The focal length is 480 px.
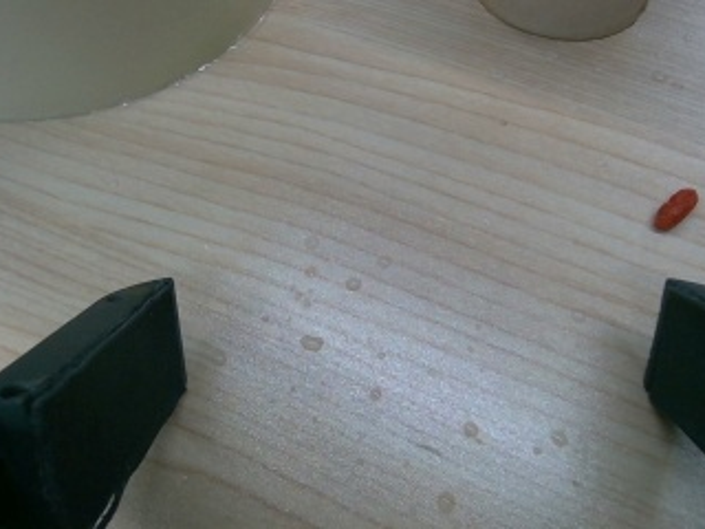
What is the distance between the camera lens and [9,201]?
120 millimetres

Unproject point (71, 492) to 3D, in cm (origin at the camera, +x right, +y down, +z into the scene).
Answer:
(-3.4, 2.8, 5.9)

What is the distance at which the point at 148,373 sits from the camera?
7.5 centimetres

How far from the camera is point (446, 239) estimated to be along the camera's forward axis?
0.110 metres

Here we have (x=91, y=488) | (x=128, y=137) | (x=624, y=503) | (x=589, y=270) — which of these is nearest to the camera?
(x=91, y=488)

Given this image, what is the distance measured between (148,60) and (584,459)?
0.140m

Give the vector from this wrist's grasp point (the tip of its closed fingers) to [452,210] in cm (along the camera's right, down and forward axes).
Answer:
(1.1, -2.1, 0.2)

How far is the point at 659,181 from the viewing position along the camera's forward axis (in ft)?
0.379

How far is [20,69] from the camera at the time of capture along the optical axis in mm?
120

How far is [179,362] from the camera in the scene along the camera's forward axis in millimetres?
88

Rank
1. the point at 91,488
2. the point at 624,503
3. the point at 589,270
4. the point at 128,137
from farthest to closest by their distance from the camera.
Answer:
the point at 128,137 > the point at 589,270 > the point at 624,503 > the point at 91,488

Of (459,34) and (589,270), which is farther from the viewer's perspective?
(459,34)

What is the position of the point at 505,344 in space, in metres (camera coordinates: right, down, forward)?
(0.032, 0.017, 0.099)

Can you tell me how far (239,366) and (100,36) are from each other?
0.088 meters

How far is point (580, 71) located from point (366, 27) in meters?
0.064

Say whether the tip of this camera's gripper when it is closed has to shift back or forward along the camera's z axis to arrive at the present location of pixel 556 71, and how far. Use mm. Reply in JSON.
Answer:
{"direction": "forward", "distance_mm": 21}

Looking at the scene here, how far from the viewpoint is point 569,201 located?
11.4 centimetres

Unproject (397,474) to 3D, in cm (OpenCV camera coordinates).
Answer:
(0.9, 4.0, 8.9)

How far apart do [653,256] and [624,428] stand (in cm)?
4.0

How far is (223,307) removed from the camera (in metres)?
0.105

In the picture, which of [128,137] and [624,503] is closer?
[624,503]

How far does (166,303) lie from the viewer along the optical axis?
0.081 m

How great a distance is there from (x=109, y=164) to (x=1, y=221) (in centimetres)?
2.8

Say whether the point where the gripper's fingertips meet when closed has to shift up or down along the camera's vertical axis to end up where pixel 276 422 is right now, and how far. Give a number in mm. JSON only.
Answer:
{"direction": "down", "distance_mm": 22}

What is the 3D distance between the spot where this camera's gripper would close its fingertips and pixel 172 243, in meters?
0.057

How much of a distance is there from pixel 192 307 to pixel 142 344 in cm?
3.3
